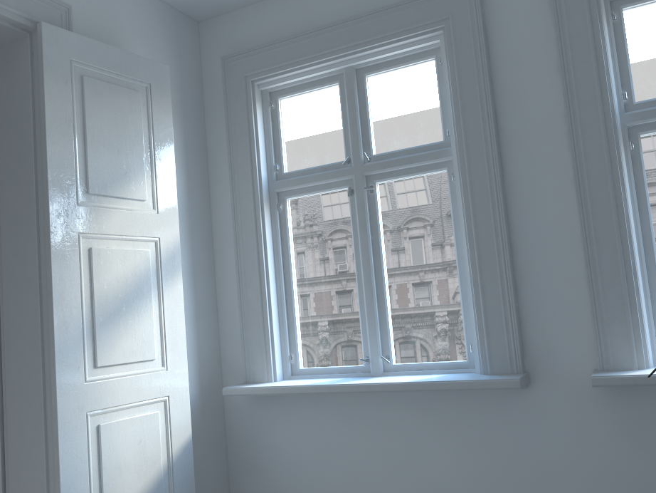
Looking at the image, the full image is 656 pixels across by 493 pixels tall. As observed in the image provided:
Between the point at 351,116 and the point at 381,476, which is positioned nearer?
the point at 381,476

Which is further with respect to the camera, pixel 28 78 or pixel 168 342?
pixel 168 342

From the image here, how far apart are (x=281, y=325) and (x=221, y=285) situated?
423mm

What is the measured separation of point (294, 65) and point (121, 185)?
1.12 m

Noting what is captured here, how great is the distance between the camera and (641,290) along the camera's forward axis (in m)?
2.57

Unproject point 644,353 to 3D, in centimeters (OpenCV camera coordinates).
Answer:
(126, 43, 252)

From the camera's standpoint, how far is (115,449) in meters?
2.57

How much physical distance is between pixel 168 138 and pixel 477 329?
66.9 inches

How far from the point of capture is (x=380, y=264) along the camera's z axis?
3.14 meters

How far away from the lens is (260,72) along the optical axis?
11.1ft

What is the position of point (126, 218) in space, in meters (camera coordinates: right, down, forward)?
(-0.89, -0.12, 2.77)

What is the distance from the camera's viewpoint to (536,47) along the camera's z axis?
111 inches

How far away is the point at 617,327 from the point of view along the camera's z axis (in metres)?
2.54

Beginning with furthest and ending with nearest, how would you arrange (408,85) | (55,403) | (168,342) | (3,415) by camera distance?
(408,85) → (168,342) → (3,415) → (55,403)

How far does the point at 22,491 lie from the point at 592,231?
250 cm

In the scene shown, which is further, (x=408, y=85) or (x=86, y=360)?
(x=408, y=85)

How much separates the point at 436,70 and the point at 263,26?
1.02 metres

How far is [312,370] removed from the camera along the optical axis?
10.7 ft

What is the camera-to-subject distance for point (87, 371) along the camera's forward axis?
252 cm

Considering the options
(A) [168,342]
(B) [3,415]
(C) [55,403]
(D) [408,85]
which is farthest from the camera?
(D) [408,85]

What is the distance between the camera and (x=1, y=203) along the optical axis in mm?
2600

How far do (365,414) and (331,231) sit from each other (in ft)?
3.08

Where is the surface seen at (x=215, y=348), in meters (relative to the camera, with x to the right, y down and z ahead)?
(-0.61, 0.55, 3.42)
